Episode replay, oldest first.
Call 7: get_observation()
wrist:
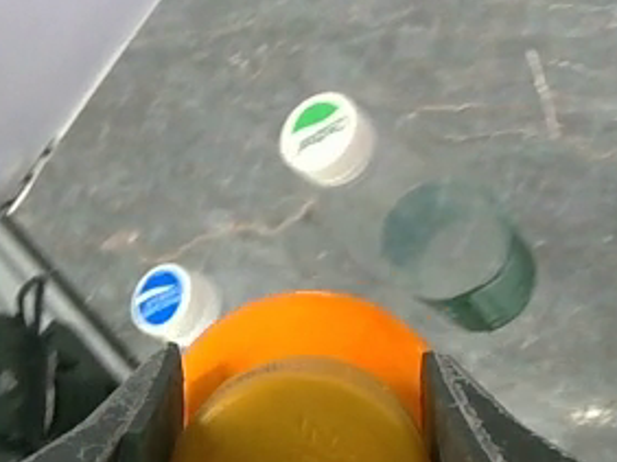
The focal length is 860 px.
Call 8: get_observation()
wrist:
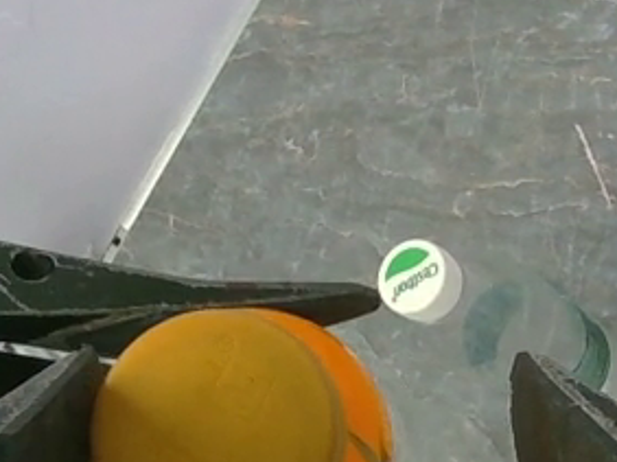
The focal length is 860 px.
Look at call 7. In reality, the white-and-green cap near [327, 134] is 0.035 m wide.
